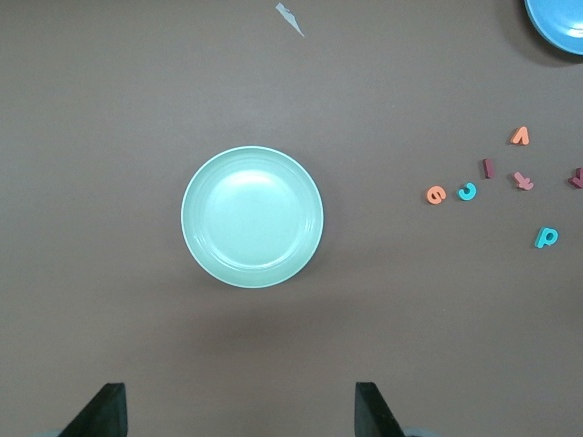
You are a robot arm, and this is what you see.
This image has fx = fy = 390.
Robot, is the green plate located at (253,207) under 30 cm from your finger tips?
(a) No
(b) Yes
a
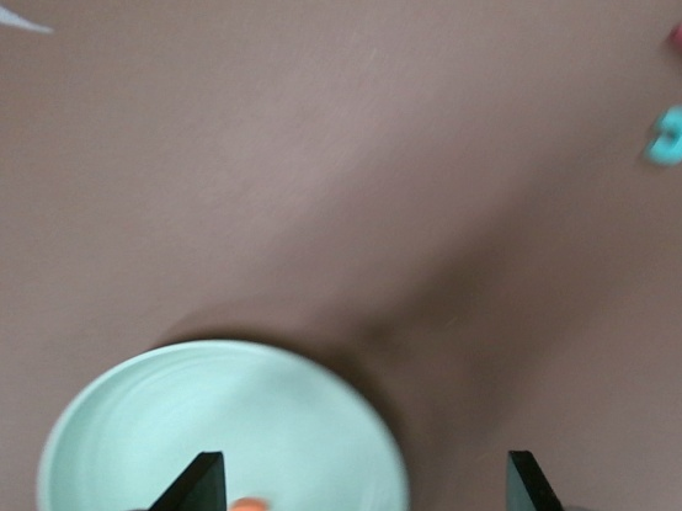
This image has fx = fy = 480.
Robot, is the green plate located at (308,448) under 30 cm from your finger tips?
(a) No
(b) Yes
b
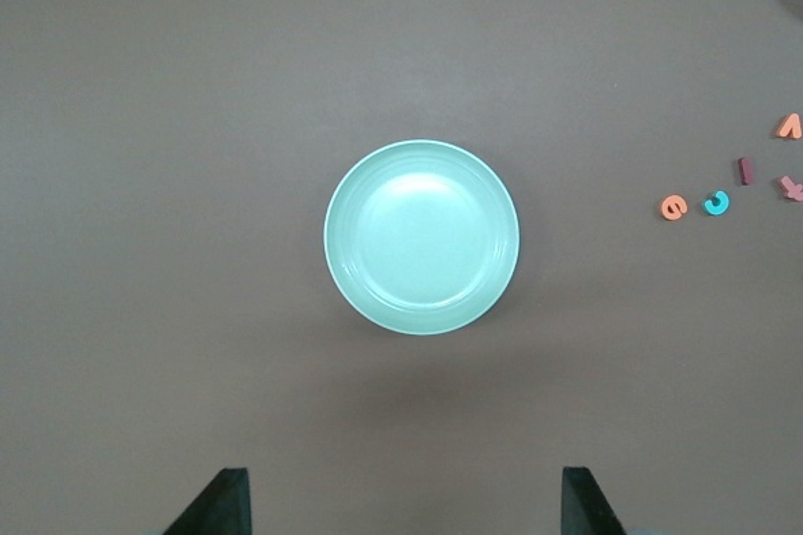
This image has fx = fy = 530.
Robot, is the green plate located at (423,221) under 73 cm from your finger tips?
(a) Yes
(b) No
a
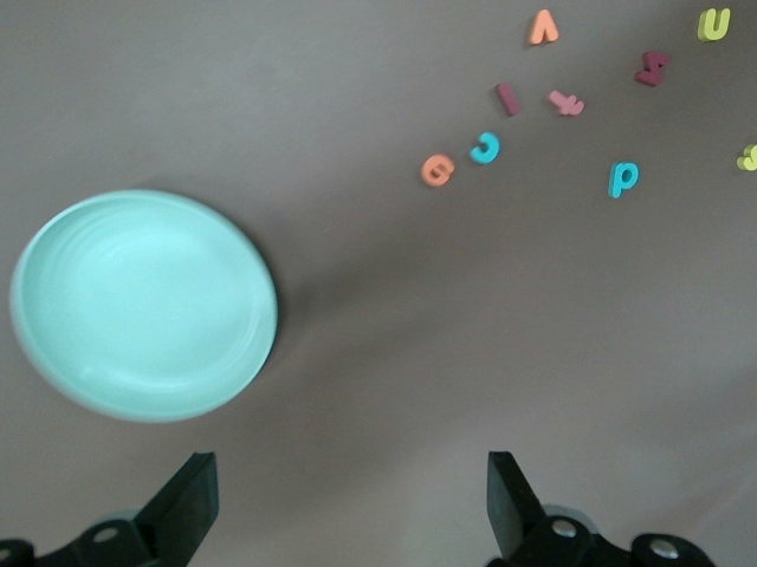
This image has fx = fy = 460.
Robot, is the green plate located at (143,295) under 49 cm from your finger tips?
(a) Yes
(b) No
a
